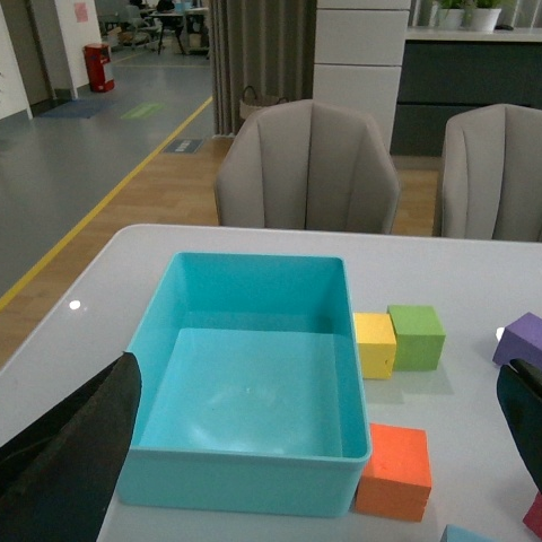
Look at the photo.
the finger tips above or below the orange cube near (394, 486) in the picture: Above.
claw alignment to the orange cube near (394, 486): Right: 9.6cm; down: 28.6cm.
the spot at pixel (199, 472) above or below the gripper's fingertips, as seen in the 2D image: Below.
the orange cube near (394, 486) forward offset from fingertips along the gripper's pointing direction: 17.1cm.
